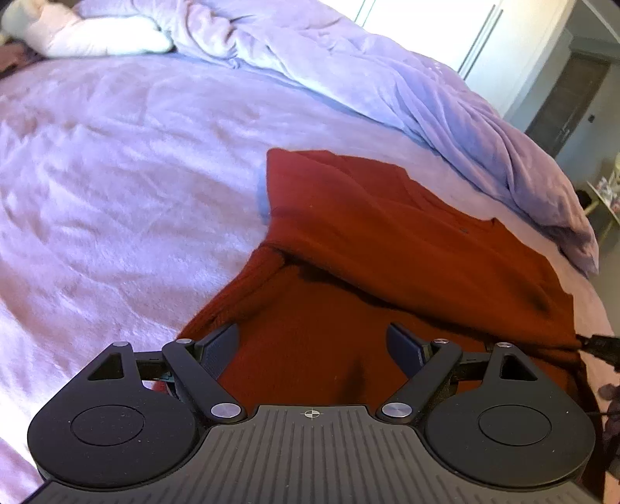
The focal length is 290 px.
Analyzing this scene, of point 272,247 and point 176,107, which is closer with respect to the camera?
point 272,247

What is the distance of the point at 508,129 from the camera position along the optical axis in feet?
1.650

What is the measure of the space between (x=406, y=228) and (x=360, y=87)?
40.0 cm

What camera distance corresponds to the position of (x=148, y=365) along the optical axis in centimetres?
8.1

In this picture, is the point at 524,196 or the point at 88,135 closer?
the point at 88,135

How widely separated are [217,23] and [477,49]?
75.80 inches

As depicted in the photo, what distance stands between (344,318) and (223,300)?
0.262 feet

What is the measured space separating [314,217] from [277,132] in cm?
19.7

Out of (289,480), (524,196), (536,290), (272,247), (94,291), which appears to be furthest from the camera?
(524,196)

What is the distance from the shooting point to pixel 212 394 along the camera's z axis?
0.066 metres

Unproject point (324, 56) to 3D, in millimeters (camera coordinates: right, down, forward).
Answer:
(23, -423, 501)

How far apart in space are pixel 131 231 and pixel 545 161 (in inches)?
29.23

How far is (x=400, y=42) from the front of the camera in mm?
1567

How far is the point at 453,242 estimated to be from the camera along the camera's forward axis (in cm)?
28.4

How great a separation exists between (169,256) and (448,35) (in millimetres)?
2254

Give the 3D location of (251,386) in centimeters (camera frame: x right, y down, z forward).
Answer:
(-3.2, 6.7, 13.9)

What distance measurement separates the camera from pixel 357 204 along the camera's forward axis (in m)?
0.250

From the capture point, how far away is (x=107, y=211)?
0.187 meters

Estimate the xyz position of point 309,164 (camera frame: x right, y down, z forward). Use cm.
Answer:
(-0.4, -9.2, 27.7)

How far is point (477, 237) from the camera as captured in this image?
0.345 metres

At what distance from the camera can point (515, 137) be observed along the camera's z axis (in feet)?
1.617

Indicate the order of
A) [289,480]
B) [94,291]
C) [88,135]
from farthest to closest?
[88,135]
[94,291]
[289,480]
